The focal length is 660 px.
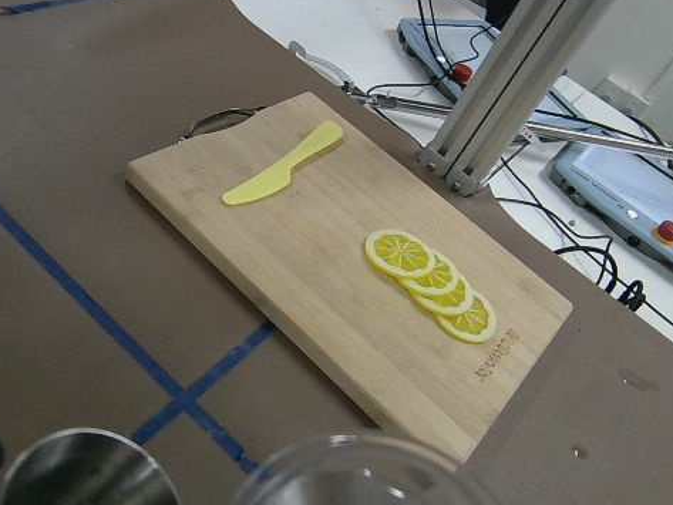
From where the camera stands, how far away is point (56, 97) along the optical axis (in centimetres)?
54.9

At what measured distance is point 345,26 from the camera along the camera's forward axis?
1.07 metres

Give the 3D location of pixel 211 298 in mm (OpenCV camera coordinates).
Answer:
(-91, 33, 474)

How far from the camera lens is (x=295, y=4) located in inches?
41.57

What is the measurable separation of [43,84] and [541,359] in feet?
1.59

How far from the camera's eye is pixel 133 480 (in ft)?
0.59

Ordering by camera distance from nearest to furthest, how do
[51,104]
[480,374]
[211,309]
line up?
1. [211,309]
2. [480,374]
3. [51,104]

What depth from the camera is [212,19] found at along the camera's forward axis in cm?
72.7

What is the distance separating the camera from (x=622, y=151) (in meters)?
1.06

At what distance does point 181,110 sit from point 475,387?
0.36 meters

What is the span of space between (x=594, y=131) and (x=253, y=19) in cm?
56.6

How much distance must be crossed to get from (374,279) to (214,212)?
137 millimetres

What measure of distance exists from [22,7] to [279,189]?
323mm

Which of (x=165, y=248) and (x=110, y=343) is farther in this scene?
(x=165, y=248)

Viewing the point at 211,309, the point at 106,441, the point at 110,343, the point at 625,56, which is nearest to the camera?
the point at 106,441

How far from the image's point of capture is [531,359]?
0.53 metres

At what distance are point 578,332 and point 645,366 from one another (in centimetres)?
6.7

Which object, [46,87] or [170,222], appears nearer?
[170,222]

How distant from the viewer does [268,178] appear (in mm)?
552

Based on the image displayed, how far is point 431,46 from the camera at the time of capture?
106.1 cm

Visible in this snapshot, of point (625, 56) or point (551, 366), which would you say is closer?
point (551, 366)

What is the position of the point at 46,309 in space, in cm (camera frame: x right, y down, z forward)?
(-18.8, 3.7, 41.7)

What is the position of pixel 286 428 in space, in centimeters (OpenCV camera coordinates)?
(-3.2, 11.4, 42.9)
